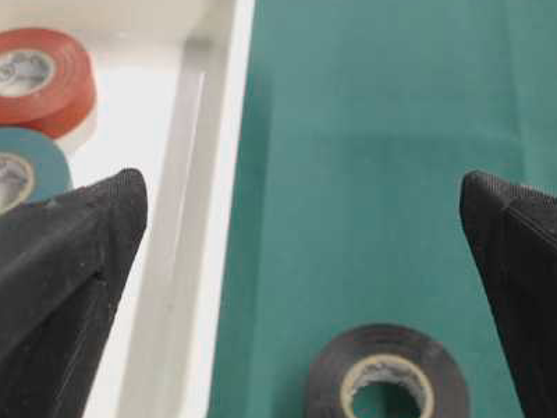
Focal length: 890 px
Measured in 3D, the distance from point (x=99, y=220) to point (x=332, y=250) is 29.4cm.
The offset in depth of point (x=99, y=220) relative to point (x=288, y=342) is -25.9cm.
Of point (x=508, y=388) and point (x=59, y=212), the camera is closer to point (x=59, y=212).
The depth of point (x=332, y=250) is 43.0cm.
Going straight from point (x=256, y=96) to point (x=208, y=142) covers 5.9cm.
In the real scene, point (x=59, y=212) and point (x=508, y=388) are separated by 29.7cm, point to point.
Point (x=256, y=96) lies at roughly 48.9cm from the camera.
